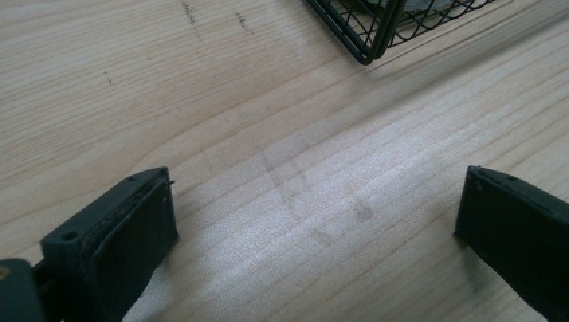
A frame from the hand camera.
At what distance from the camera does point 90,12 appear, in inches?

5.5 inches

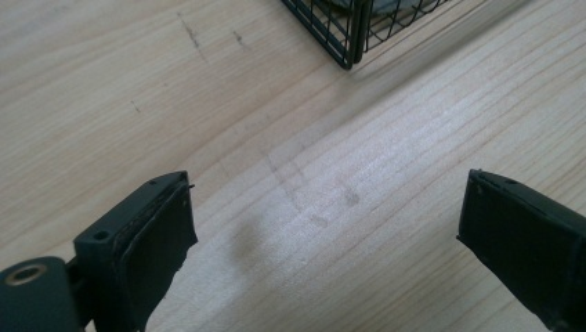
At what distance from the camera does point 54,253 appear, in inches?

5.2 inches

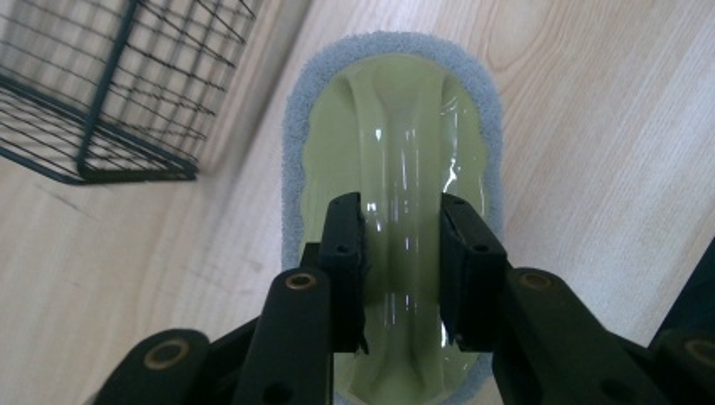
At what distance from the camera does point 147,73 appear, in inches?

7.8 inches

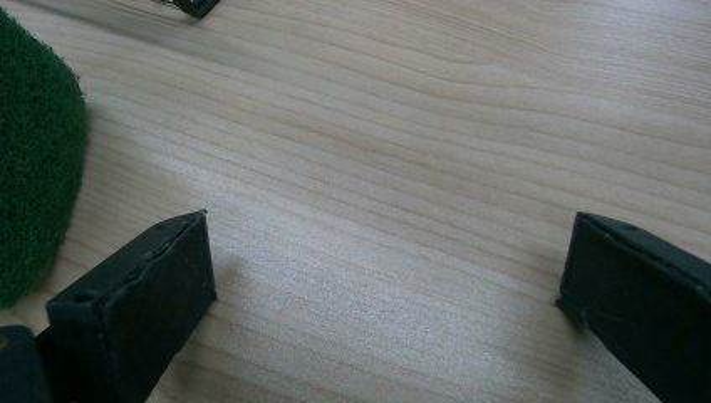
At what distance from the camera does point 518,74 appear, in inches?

5.2 inches

